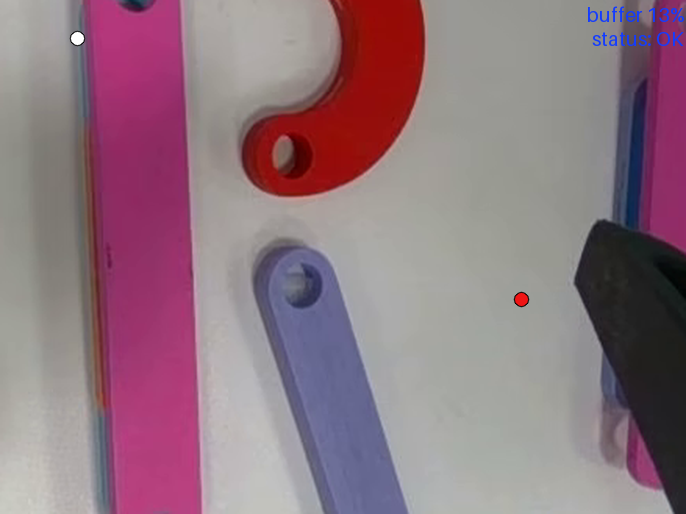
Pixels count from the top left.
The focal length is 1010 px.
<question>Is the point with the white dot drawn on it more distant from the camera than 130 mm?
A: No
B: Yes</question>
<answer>B</answer>
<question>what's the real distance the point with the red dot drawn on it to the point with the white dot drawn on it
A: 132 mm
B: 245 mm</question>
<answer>A</answer>
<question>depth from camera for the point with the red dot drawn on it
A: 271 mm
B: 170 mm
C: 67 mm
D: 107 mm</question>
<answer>A</answer>
